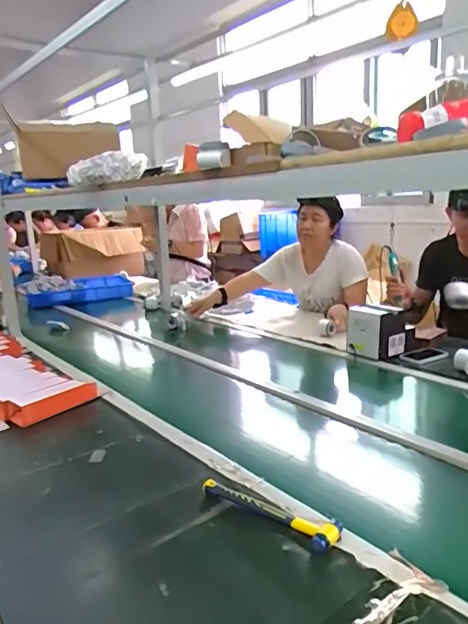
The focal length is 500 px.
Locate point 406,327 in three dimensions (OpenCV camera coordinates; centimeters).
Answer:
(52.8, 4.8, 151.4)

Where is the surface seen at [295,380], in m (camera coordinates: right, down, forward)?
(0.286, 0.319, 2.308)

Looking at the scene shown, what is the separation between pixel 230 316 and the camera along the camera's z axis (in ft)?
6.994

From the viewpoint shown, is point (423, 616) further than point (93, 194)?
No

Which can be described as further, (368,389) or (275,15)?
(275,15)

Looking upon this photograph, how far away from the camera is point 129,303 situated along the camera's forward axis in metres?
2.607

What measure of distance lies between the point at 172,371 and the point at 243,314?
39.4 cm

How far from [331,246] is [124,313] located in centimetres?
118.8

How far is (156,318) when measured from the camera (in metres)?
2.433

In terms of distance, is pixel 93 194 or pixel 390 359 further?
pixel 390 359

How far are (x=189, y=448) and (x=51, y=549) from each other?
343 millimetres

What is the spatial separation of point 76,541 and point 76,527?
34mm

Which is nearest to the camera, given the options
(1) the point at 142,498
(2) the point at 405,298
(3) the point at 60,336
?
(1) the point at 142,498

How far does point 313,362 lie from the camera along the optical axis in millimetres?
2250

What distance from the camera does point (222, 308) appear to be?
6.896 ft

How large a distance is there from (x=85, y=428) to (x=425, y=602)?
2.613 feet

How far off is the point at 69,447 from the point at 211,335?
1.195 meters

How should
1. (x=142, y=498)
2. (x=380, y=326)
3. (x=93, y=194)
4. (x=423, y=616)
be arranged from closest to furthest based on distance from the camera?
(x=423, y=616) < (x=142, y=498) < (x=93, y=194) < (x=380, y=326)

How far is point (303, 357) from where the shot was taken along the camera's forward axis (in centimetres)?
226.2

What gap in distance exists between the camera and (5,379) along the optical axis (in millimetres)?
1373

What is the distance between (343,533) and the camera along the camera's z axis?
72.1 cm

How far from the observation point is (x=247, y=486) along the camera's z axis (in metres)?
0.855

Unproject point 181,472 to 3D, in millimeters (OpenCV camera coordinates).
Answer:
(-97, 297, 911)
